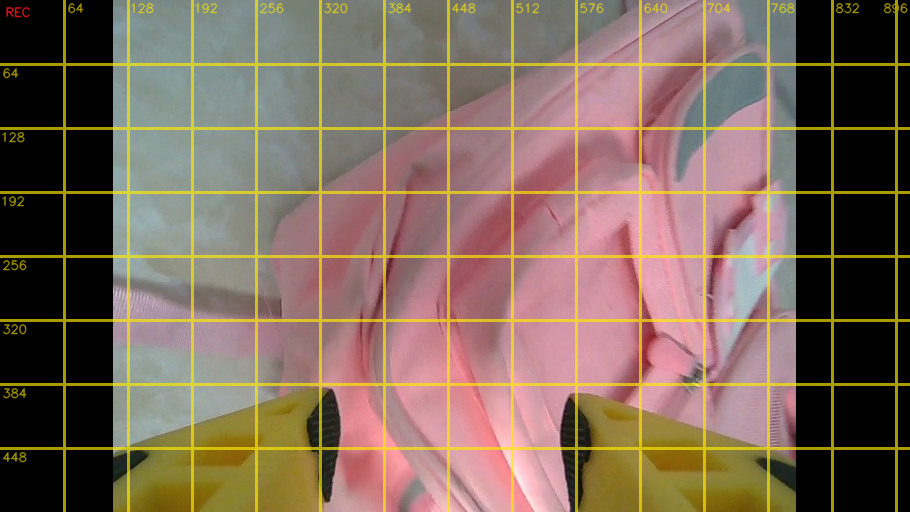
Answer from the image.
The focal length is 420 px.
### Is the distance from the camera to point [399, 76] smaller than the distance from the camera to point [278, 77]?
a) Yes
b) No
b)

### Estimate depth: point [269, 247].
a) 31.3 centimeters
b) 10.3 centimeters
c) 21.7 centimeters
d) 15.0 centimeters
c)

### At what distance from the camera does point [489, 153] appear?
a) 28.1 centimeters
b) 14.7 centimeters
b)

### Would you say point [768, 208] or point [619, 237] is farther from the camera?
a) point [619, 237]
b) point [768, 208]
b)

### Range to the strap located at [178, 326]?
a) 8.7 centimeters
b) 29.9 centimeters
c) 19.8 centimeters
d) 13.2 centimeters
c)

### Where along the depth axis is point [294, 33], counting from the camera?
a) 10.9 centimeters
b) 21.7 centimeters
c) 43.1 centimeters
b)

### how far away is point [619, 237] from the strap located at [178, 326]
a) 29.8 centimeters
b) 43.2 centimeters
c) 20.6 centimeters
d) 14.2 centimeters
c)

